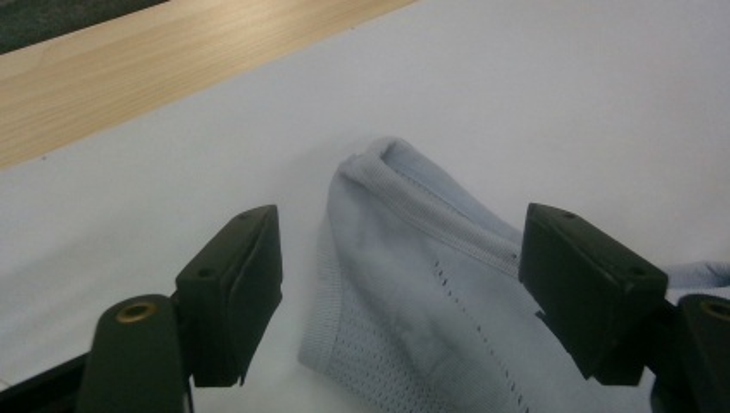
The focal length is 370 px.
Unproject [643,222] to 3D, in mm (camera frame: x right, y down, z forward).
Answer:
(178, 11, 236)

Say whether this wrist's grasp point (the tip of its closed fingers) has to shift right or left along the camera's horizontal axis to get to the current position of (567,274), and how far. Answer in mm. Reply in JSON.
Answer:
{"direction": "right", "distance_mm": 34}

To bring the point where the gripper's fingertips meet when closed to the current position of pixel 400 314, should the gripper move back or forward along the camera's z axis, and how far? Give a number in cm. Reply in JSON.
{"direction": "forward", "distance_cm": 7.3}

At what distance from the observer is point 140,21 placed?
27.1cm

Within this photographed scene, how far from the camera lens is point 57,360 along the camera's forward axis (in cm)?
16.7

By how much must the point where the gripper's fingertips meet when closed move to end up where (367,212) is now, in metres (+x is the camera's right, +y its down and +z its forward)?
(-0.008, -0.003, 0.094)

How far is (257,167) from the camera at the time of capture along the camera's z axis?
215 mm

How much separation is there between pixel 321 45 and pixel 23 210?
7.70 inches

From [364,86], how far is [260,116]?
2.76 inches

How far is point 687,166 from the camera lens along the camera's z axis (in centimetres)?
25.8

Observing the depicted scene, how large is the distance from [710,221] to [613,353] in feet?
0.82

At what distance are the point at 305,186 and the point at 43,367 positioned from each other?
0.15 m

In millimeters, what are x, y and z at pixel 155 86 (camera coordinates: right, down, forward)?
(-141, -81, 252)

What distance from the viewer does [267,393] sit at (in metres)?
0.17

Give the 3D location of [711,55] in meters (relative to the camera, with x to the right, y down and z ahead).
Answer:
(0.287, -0.123, 0.305)

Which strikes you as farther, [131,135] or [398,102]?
[398,102]

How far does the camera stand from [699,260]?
9.07 inches

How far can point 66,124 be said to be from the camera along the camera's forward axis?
0.764ft

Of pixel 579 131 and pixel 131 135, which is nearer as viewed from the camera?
pixel 131 135

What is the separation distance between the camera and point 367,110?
0.787 ft

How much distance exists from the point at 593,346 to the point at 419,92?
207mm

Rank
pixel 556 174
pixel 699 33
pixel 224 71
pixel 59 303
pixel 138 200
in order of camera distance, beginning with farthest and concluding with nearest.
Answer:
pixel 699 33 → pixel 224 71 → pixel 556 174 → pixel 138 200 → pixel 59 303

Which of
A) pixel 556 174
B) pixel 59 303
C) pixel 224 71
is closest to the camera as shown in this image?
pixel 59 303

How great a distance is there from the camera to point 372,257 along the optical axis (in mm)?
196

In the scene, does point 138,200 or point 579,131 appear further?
point 579,131

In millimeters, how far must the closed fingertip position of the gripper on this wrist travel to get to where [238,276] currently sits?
53

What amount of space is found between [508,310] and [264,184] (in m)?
0.15
